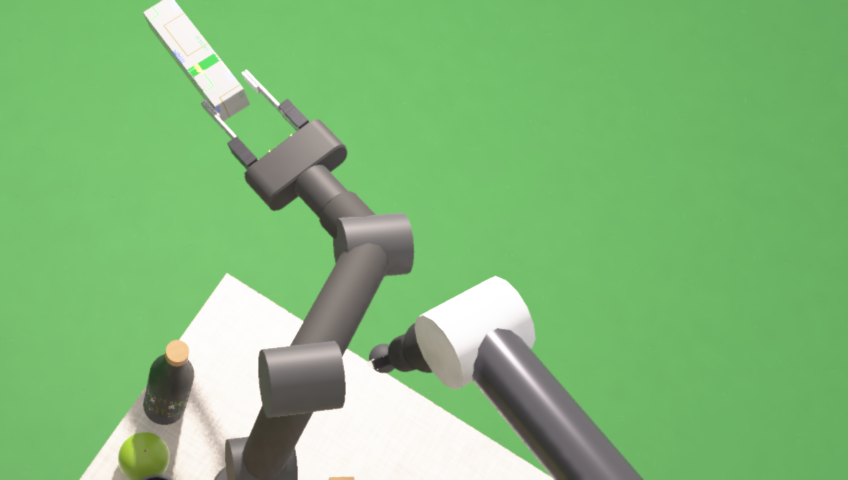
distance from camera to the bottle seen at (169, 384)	1.90 m
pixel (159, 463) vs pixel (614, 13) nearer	pixel (159, 463)
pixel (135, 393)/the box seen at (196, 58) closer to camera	the box seen at (196, 58)
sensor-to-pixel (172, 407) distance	1.97 m
